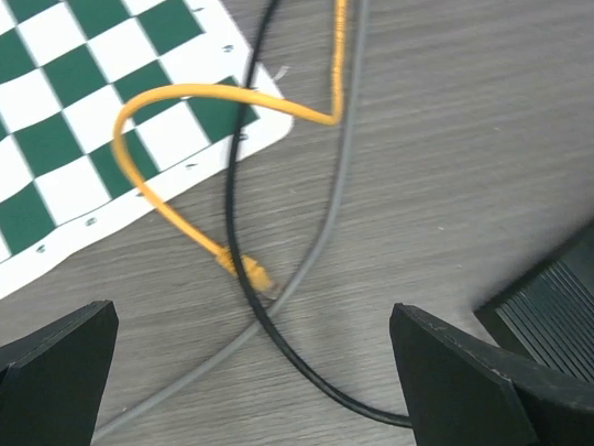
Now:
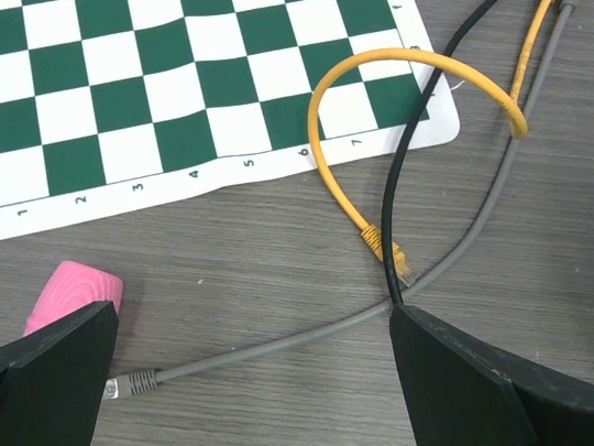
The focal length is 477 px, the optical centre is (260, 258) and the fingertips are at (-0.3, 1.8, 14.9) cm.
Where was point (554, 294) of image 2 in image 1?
[424, 260]
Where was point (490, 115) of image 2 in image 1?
[318, 95]
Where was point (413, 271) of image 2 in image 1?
[276, 281]
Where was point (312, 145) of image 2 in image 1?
[141, 188]
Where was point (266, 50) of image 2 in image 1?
[79, 97]
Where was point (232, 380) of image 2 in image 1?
[131, 440]
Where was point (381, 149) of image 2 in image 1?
[218, 165]
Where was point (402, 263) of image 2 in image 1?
[261, 278]
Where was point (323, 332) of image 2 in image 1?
[206, 367]
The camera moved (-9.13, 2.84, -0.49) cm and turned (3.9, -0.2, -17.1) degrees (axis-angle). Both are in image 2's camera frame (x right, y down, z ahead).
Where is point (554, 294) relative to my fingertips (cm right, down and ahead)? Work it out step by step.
In image 1: (424, 260)
Lens distortion: small
With the camera's turn undone = (424, 260) rotated by (-3.9, 0.2, 17.1) degrees = (414, 341)
Parallax in x = 414 − 554 = -140 px
Pixels from centre = 414 − 260 = 154 px
Depth = (focal length × move right − pixels from centre × move ahead) ÷ parallax = (477 × (-9.13) − 154 × (-0.49)) ÷ (-140) = (-4355.01 − (-75.46)) ÷ (-140) = -4279.55 ÷ (-140) = 30.6 cm
Right of the camera ≈ 19.1 cm
Down from the camera ≈ 2.3 cm
Offset = (right, down, depth) − fingertips = (19.1, 2.3, 30.6) − (-0.3, 1.8, 14.9) = (19.4, 0.5, 15.7) cm
Would closing now pinch that exact spot? no
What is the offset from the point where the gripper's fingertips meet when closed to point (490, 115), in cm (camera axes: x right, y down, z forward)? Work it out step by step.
In image 1: (318, 95)
Lens distortion: small
With the camera's turn undone = (318, 95) rotated by (-3.9, 0.2, 17.1) degrees = (358, 154)
Parallax in x = 358 − 490 = -132 px
Pixels from centre = 358 − 260 = 98 px
Depth = (focal length × move right − pixels from centre × move ahead) ÷ parallax = (477 × (-9.13) − 98 × (-0.49)) ÷ (-132) = (-4355.01 − (-48.02)) ÷ (-132) = -4306.99 ÷ (-132) = 32.6 cm
Right of the camera ≈ 15.9 cm
Down from the camera ≈ -9.9 cm
Offset = (right, down, depth) − fingertips = (15.9, -9.9, 32.6) − (-0.3, 1.8, 14.9) = (16.2, -11.7, 17.7) cm
Would closing now pinch that exact spot? no
